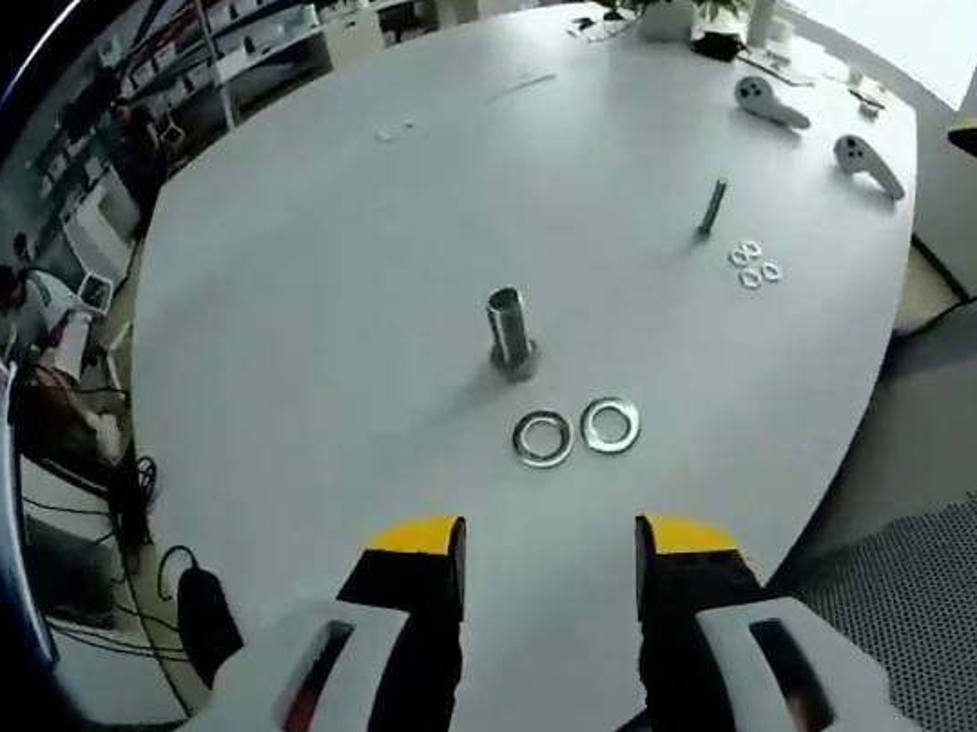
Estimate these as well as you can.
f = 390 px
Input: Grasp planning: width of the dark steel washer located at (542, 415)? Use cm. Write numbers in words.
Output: three centimetres
